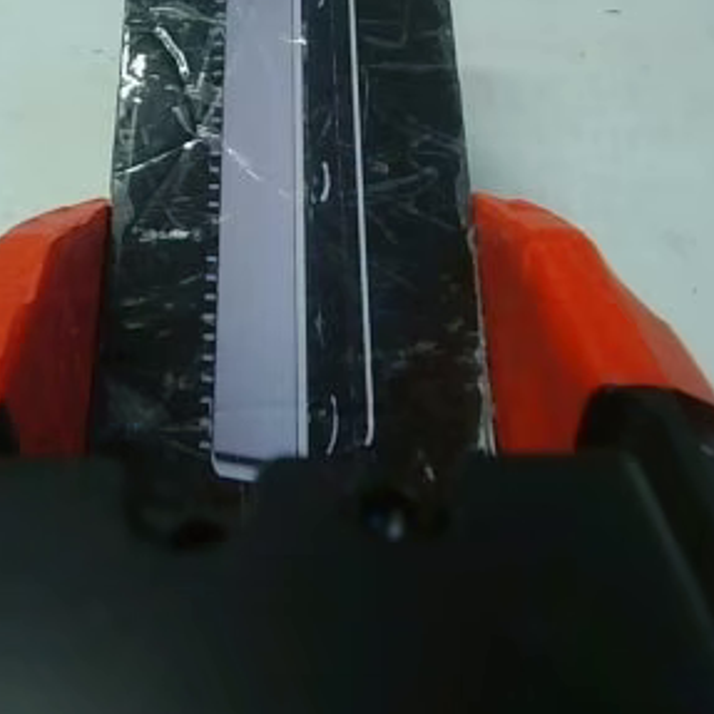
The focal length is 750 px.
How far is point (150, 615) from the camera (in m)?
0.049
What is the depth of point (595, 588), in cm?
5.0
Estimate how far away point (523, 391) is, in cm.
9.8
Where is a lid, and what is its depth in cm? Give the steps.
Pixel: (287, 140)
Edges: (113, 189), (468, 189)
Size in pixels = 468 − 113 = 355 px
True size ≈ 5.8 cm
Distance = focal length × true size / size in pixels = 750 × 5.8 / 355 = 12.3 cm
